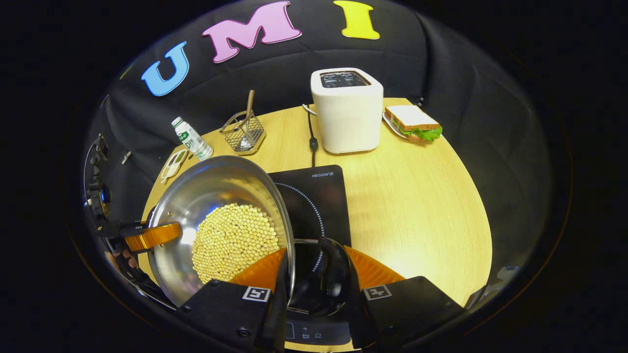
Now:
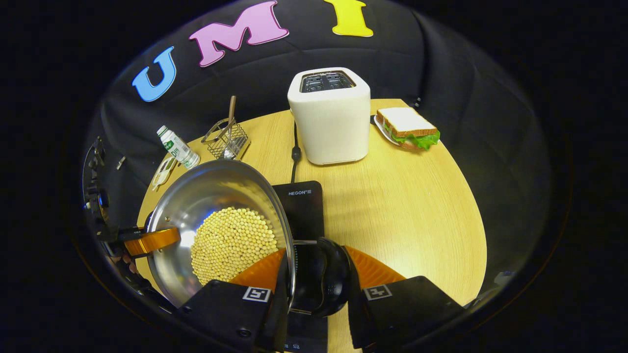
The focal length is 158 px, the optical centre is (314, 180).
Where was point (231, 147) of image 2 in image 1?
[249, 138]
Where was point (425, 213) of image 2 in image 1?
[431, 196]
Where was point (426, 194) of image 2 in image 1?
[431, 180]
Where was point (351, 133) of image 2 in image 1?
[366, 125]
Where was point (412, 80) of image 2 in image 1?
[416, 80]
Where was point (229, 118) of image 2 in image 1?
[247, 111]
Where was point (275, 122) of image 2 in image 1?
[289, 117]
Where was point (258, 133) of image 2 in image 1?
[273, 127]
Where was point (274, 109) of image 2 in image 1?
[287, 105]
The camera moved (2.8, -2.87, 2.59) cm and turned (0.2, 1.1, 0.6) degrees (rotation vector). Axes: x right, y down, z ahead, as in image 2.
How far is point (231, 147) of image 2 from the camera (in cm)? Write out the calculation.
Match in image 1: (249, 138)
Lens distortion: too large to triangulate
Depth by eye: about 35.8 cm
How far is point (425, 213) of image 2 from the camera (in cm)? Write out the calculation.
Match in image 1: (431, 196)
Lens distortion: too large to triangulate
Depth by eye: about 20.8 cm
